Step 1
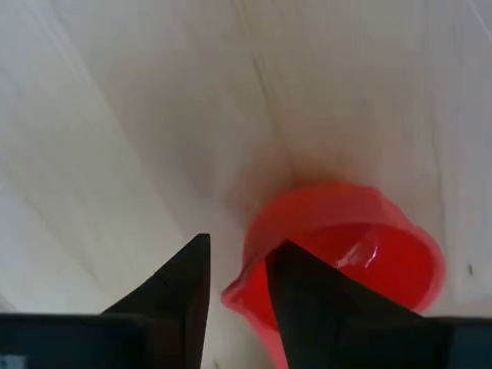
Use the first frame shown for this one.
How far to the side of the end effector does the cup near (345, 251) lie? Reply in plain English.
The side offset from the fingertips to the cup near (345, 251) works out to 38 millimeters right.
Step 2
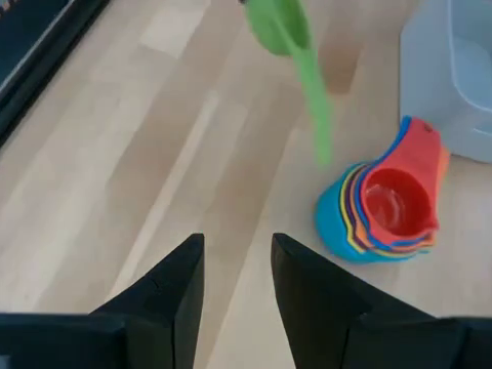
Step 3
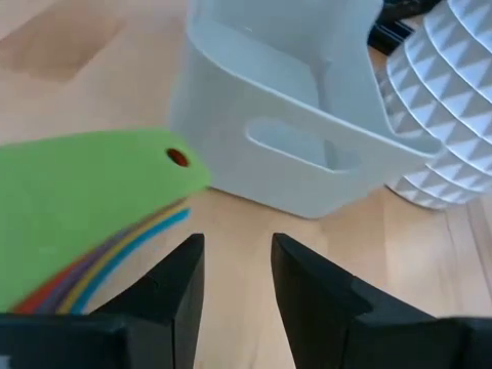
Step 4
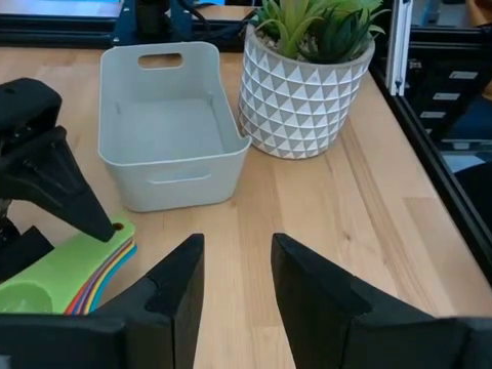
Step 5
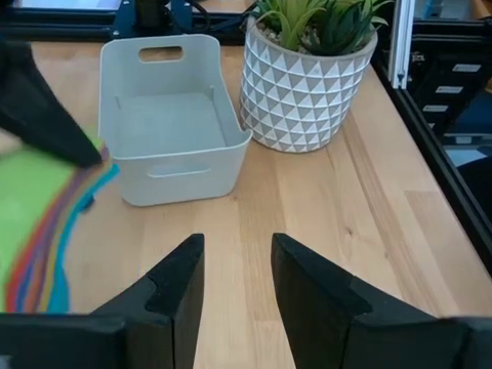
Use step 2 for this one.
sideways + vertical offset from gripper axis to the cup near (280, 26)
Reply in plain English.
The end effector points straight at the cup near (280, 26) after shifting 32 millimeters right and 78 millimeters up.
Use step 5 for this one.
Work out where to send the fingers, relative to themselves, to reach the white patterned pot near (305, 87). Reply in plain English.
The arm brings its fingertips to the white patterned pot near (305, 87) by translating the gripper 87 millimeters right, 37 millimeters up and 241 millimeters forward.
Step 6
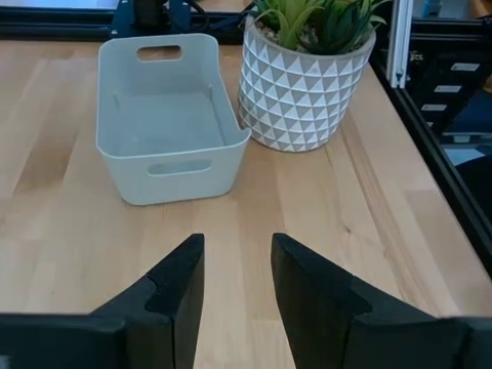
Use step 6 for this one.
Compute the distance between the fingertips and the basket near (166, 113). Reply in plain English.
From the fingertips, the distance to the basket near (166, 113) comes to 346 millimeters.
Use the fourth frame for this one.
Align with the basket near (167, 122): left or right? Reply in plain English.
Relative to the gripper, the basket near (167, 122) is on the left.
